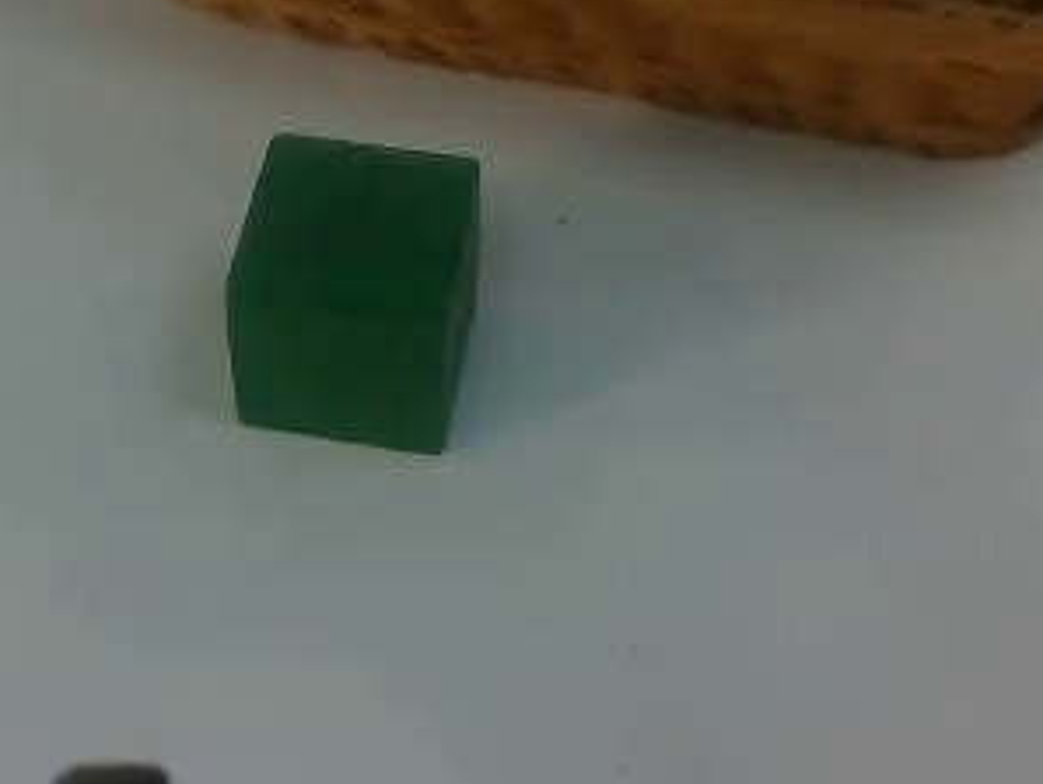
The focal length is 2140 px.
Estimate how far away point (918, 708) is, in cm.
43.9
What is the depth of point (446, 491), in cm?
48.0
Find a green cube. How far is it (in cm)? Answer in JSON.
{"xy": [358, 292], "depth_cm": 45.5}
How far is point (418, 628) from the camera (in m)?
0.458
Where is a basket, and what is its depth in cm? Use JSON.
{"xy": [600, 33], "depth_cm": 52.7}
